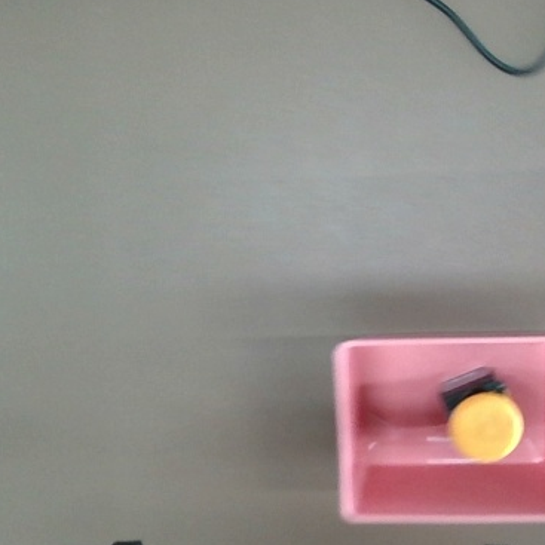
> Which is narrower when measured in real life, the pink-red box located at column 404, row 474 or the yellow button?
The yellow button.
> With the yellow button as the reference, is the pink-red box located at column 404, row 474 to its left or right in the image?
Left.
